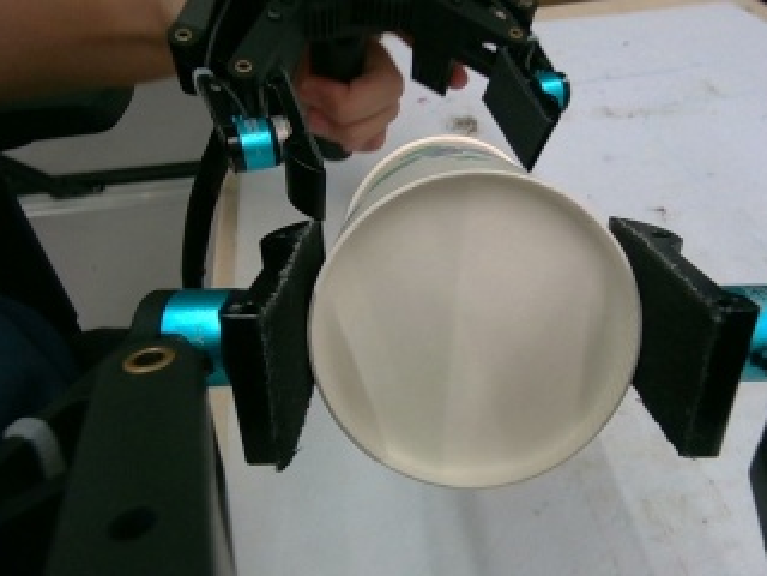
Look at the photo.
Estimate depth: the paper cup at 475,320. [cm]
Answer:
The distance between the lens and the paper cup at 475,320 is 8.4 centimeters.
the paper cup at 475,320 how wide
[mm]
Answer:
In reality, the paper cup at 475,320 is 53 millimeters wide.
